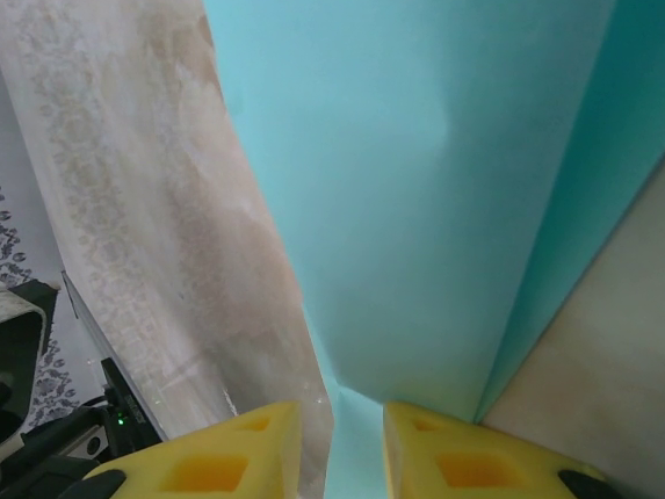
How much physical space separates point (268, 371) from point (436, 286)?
3.29 inches

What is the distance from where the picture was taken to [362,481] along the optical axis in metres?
0.109

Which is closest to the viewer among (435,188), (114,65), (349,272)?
(435,188)

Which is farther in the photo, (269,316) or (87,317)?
(87,317)

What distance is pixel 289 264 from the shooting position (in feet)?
0.352

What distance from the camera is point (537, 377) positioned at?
64mm

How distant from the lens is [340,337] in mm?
99

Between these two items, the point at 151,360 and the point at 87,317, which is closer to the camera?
the point at 151,360

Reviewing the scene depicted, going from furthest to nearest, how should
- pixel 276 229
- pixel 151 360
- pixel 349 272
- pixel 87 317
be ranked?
pixel 87 317, pixel 151 360, pixel 276 229, pixel 349 272

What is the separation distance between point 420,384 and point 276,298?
0.050 m

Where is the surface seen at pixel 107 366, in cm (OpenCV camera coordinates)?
(-22.0, 11.4, 44.8)

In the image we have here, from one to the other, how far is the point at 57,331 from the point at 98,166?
489mm

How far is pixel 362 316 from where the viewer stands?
0.091 m

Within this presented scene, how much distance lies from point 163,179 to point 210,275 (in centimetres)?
4.0

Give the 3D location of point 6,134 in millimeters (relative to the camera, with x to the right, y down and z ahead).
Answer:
(-367, -130, 515)

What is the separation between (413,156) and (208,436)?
0.055 metres

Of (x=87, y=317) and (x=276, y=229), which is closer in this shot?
(x=276, y=229)

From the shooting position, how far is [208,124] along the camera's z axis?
122 millimetres

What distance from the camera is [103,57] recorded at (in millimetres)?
178

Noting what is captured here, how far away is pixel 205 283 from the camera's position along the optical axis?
16.3 cm

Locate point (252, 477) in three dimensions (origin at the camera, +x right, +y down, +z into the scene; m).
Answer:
(-0.011, 0.031, 0.062)

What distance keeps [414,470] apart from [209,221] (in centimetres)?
10.1

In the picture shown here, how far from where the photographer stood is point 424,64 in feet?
0.202
